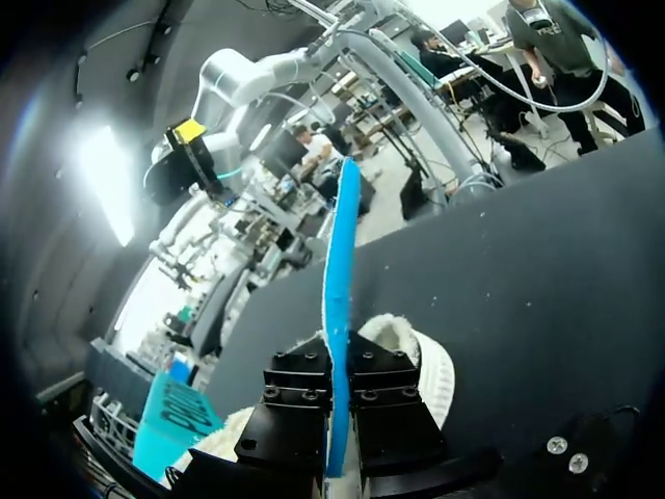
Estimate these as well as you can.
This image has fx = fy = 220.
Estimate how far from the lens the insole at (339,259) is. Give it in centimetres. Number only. 10.4
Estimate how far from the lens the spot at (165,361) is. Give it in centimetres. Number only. 323.9
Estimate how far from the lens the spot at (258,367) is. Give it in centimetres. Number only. 33.4
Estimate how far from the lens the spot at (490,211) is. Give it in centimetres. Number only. 18.2
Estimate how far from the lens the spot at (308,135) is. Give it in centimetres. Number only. 241.9
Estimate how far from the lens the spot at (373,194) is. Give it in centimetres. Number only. 239.3
